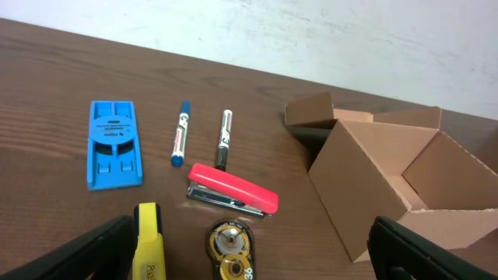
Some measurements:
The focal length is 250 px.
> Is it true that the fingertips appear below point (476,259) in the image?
no
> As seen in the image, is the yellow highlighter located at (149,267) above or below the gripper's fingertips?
below
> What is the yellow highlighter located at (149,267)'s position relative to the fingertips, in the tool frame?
0.082 m left, 0.111 m down, 0.068 m forward
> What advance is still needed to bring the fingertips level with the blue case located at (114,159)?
about 0.176 m
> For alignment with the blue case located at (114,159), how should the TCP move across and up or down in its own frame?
0.154 m left, 0.072 m down
